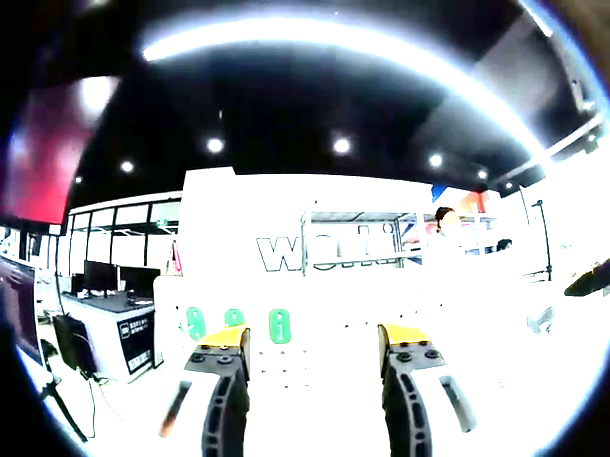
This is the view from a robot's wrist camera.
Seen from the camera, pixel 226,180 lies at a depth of 2.46 meters.
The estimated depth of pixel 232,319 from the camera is 0.20 meters.
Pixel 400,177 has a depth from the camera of 3.28 meters.
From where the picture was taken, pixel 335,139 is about 2.60 meters away.
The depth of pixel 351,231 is 2.84 meters.
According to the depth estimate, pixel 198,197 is 2.35 meters from the camera.
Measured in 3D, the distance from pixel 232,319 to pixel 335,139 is 2.82 meters.
